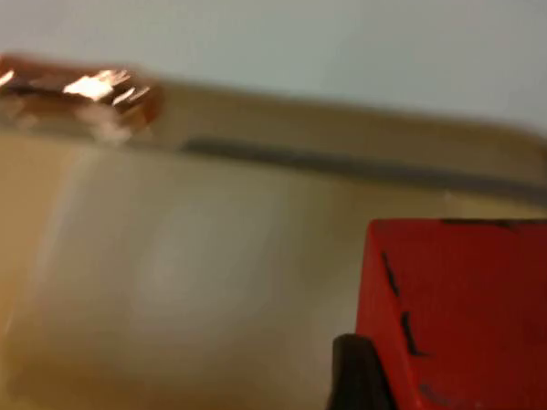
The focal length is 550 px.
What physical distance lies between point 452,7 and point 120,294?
35.1 cm

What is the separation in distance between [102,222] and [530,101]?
1.090 ft

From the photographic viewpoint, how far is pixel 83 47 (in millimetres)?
486

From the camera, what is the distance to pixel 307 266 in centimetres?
38.6

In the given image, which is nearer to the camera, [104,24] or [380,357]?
[380,357]

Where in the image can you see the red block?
(468, 319)

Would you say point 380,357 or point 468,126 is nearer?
point 380,357

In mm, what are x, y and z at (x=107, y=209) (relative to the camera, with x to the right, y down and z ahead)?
(-123, 3, 414)

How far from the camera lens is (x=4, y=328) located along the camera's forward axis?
382 mm

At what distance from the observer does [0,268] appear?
40.0 cm

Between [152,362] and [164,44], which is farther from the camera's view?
[164,44]

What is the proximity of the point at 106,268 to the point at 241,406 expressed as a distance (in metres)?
0.136

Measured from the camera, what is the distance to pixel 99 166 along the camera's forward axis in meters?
0.430

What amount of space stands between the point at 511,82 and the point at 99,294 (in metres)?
0.346

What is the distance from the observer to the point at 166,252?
0.397m

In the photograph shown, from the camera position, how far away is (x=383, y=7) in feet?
1.577

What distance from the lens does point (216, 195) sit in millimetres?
412

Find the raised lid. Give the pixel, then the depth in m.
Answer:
(212, 246), 0.397 m

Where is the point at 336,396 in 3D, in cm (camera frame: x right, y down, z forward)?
(1.0, 3.0, 8.7)
